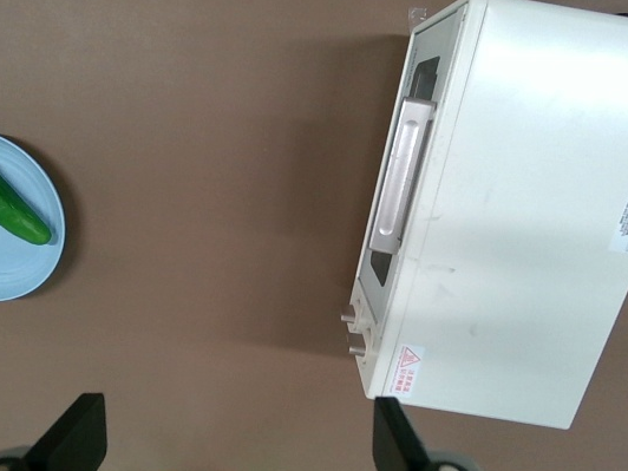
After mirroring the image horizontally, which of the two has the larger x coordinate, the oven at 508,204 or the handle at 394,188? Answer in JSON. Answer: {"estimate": "the handle"}
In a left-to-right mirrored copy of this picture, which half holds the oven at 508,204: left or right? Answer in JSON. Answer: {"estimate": "left"}
